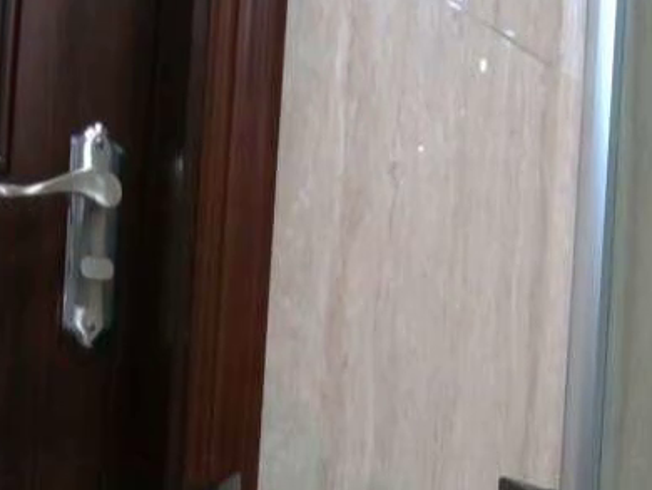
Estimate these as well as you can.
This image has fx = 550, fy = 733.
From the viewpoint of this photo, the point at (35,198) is 19in away.
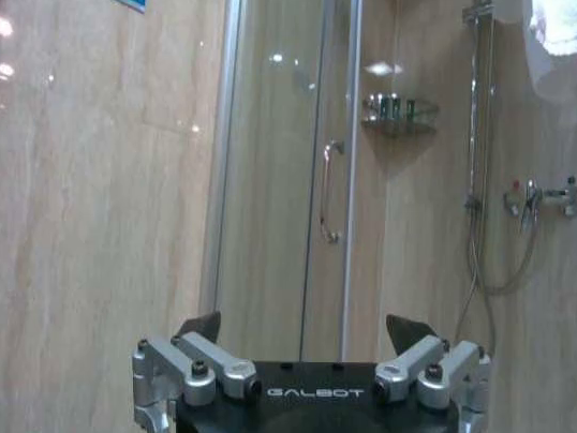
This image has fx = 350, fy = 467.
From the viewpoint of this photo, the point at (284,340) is 29in away.
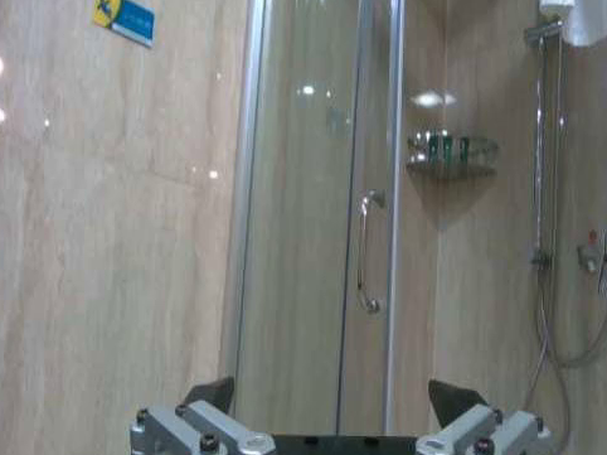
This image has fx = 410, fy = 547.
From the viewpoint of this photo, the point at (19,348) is 30in away.
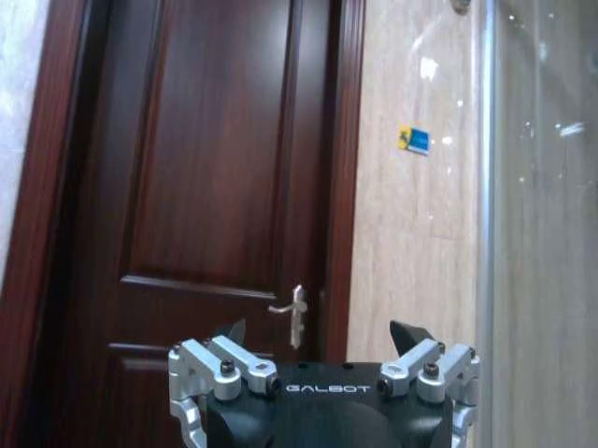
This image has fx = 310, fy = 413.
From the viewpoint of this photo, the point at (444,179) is 42in away.
